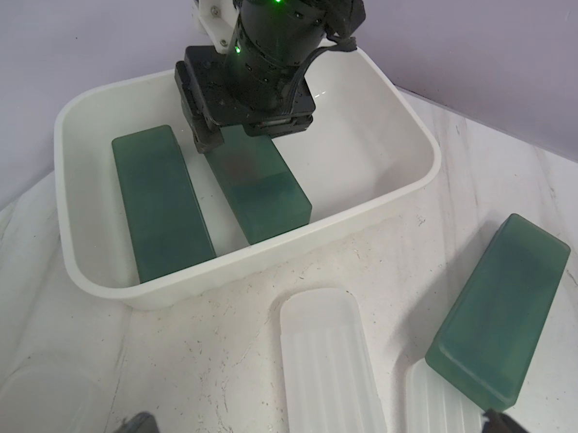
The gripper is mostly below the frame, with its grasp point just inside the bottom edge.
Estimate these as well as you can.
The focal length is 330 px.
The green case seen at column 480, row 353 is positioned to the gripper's right.
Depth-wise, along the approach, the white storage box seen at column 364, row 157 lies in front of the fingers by 36.3 cm.
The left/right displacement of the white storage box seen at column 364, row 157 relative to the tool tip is 4.9 cm right.
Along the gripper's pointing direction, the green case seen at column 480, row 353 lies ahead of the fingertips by 13.5 cm.
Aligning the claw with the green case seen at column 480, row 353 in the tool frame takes 12.4 cm right and 10.2 cm down.
